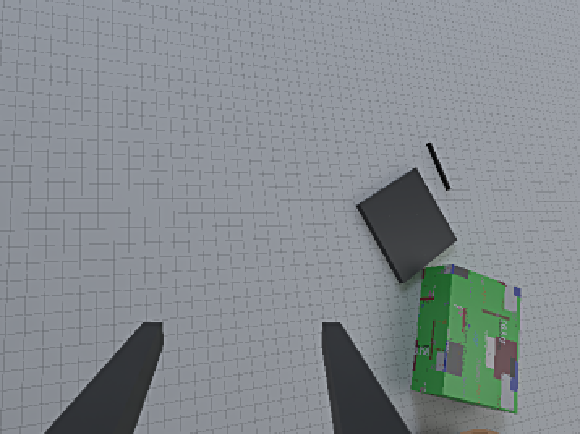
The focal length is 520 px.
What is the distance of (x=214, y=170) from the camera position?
427mm

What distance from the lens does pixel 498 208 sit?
56.8 cm

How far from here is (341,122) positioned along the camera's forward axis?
495 mm

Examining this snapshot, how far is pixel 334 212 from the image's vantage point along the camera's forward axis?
0.473m

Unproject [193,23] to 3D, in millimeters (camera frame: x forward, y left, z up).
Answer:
(443, 86, 172)

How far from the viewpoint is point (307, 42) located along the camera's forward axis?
0.495m

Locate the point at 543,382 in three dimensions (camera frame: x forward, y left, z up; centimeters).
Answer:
(54.8, -25.4, -16.4)

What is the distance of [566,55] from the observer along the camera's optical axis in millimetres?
684

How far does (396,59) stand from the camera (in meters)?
0.544

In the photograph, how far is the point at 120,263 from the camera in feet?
1.252
